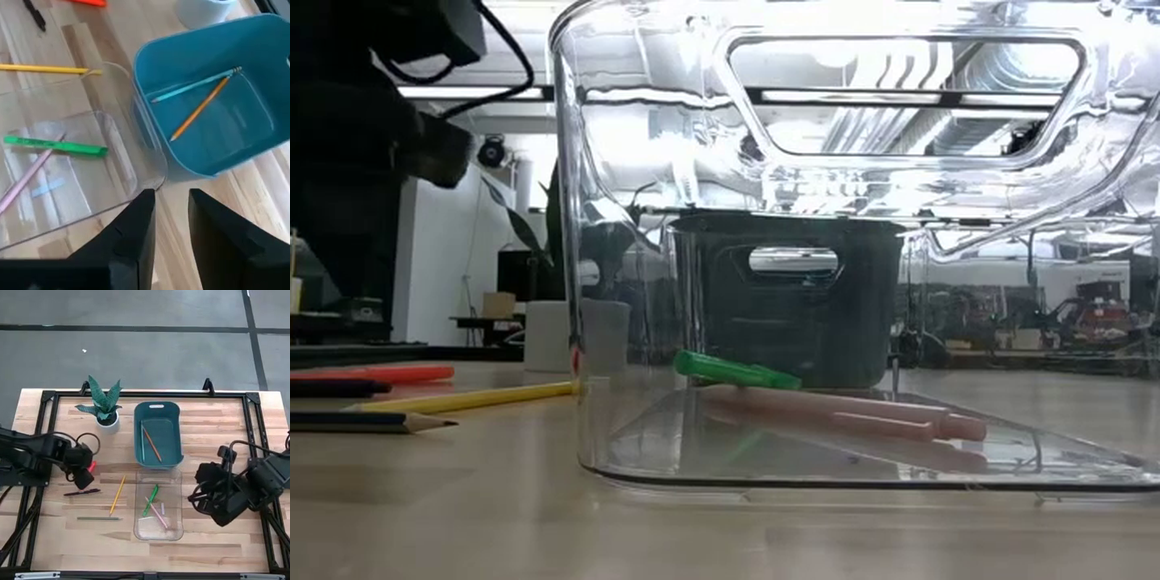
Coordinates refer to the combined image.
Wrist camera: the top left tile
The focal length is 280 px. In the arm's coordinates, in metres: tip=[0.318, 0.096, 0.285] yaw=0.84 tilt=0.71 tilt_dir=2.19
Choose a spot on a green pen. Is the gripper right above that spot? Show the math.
Green pen: pixel (55, 146)
Going straight down, the gripper lands at: (116, 235)
Offset right in the picture ≈ -0.091 m
Offset up in the picture ≈ 0.119 m
Picture right, in the arm's axes = (cos(yaw), sin(yaw)) = (cos(0.84), sin(0.84)) = (0.667, 0.745)
Picture up, in the arm's axes = (-sin(yaw), cos(yaw)) = (-0.745, 0.667)
Move = offset right × picture right + offset up × picture up = -0.091 × (0.667, 0.745) + 0.119 × (-0.745, 0.667) = (-0.149, 0.012) m
Target = tip + move = (0.318, 0.096) + (-0.149, 0.012) = (0.169, 0.108) m
Length of the move = √((-0.149)² + 0.012²) = 0.149 m
Lined up (within 0.02 m)? 0.149 ≥ 0.02, so no
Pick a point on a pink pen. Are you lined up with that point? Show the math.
Pink pen: pixel (23, 182)
Going straight down, the gripper lands at: (116, 235)
Offset right in the picture ≈ -0.128 m
Offset up in the picture ≈ 0.066 m
Picture right, in the arm's axes = (cos(yaw), sin(yaw)) = (cos(0.84), sin(0.84)) = (0.667, 0.745)
Picture up, in the arm's axes = (-sin(yaw), cos(yaw)) = (-0.745, 0.667)
Move = offset right × picture right + offset up × picture up = -0.128 × (0.667, 0.745) + 0.066 × (-0.745, 0.667) = (-0.135, -0.051) m
Target = tip + move = (0.318, 0.096) + (-0.135, -0.051) = (0.183, 0.045) m
Length of the move = √((-0.135)² + (-0.051)²) = 0.144 m
Lined up (within 0.02 m)? 0.144 ≥ 0.02, so no
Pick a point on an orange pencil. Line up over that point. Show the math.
Orange pencil: pixel (199, 109)
Going straight down, the gripper lands at: (116, 235)
Offset right in the picture ≈ 0.133 m
Offset up in the picture ≈ 0.205 m
Picture right, in the arm's axes = (cos(yaw), sin(yaw)) = (cos(0.84), sin(0.84)) = (0.667, 0.745)
Picture up, in the arm's axes = (-sin(yaw), cos(yaw)) = (-0.745, 0.667)
Move = offset right × picture right + offset up × picture up = 0.133 × (0.667, 0.745) + 0.205 × (-0.745, 0.667) = (-0.064, 0.236) m
Target = tip + move = (0.318, 0.096) + (-0.064, 0.236) = (0.254, 0.332) m
Length of the move = √((-0.064)² + 0.236²) = 0.245 m
Lined up before the move (within 0.02 m)? 0.245 ≥ 0.02, so no
